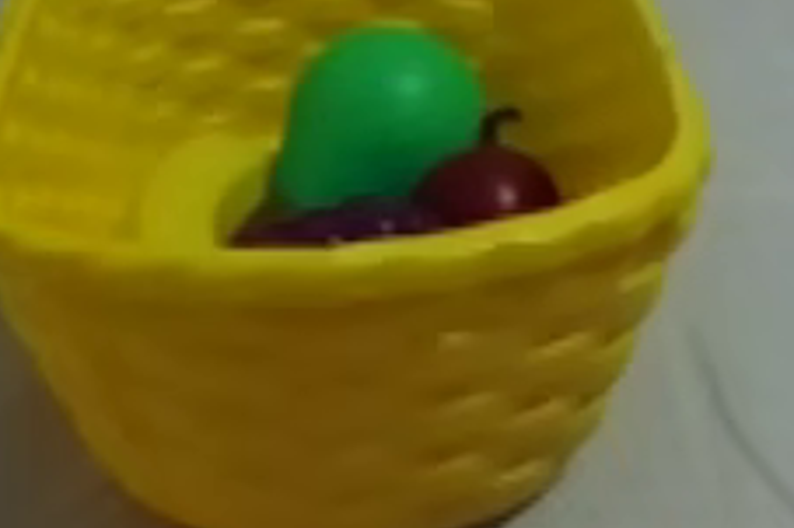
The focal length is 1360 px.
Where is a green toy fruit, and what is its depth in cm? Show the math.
Position in the image: (386, 113)
Opposite edges: (288, 120), (480, 120)
Size in the image = 480 - 288 = 192 px
Actual size ~ 6.4 cm
Distance from the camera = focal length * actual size / size in the image = 1360 * 6.4 / 192 = 45.3 cm
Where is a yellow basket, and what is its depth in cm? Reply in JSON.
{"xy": [330, 396], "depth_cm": 30.8}
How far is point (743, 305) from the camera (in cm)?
43.3
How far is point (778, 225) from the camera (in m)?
0.465
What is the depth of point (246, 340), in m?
0.294
